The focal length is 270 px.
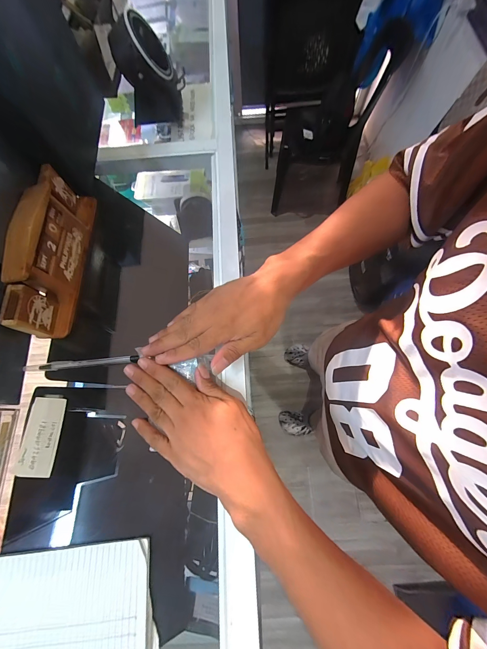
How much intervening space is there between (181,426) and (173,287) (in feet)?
1.63

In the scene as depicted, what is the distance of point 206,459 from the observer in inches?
10.17

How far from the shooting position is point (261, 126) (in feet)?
6.55

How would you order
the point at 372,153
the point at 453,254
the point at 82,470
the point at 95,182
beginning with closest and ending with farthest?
the point at 453,254, the point at 95,182, the point at 82,470, the point at 372,153

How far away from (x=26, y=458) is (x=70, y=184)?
393 mm

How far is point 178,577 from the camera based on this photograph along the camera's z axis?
45.1cm

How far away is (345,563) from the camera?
23.4cm

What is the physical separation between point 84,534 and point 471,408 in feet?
1.84

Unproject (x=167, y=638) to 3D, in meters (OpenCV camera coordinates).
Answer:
(-0.119, 0.494, 0.409)

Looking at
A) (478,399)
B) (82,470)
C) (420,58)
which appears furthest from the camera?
(420,58)

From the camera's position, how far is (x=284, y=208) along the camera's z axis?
1824 millimetres

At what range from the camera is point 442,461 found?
7.78 inches

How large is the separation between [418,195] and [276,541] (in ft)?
1.24

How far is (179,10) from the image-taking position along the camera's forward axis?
3.780ft

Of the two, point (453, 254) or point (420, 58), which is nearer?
point (453, 254)

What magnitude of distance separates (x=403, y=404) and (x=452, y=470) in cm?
7.0

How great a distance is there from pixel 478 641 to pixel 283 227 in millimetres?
1761

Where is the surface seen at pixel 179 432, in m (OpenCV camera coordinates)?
(-0.067, 0.115, 0.278)

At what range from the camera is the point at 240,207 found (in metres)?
1.70

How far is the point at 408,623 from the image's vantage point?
0.21 meters

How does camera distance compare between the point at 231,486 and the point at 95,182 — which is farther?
the point at 95,182

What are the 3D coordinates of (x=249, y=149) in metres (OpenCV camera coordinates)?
(0.045, -1.272, 1.952)

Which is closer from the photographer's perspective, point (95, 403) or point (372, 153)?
point (95, 403)
